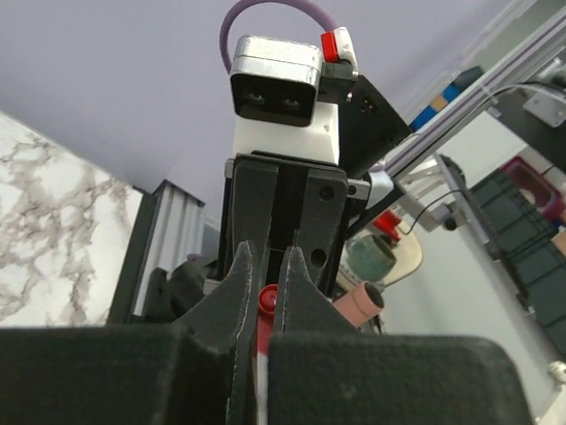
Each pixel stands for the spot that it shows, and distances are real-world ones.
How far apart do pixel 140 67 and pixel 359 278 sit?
64.6 centimetres

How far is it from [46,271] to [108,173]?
23.9 centimetres

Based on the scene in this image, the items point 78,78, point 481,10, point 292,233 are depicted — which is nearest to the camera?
point 292,233

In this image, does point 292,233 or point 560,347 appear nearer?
point 292,233

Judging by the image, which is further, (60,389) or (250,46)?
(250,46)

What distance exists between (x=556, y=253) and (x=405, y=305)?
93.7 centimetres

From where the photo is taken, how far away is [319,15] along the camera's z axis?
0.22 m

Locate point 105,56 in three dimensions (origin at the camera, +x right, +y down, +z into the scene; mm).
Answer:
(-271, -237, 614)

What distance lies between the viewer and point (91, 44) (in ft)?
1.97

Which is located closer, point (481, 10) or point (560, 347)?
point (481, 10)

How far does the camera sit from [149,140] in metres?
0.71

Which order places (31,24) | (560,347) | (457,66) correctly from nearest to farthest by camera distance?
(31,24), (457,66), (560,347)

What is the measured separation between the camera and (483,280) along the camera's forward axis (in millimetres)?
2368

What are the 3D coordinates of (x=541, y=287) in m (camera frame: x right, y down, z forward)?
(1.337, 0.388, 2.048)

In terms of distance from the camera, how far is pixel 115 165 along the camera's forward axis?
725 mm

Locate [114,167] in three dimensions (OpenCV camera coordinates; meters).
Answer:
(-0.301, -0.080, 0.727)

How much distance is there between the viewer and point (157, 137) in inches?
27.90

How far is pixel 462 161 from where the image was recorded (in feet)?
9.34

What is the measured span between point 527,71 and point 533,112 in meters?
0.10

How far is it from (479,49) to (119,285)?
722 mm

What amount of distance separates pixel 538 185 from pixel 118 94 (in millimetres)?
2455

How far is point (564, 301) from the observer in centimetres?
192.7

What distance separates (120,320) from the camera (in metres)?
0.52
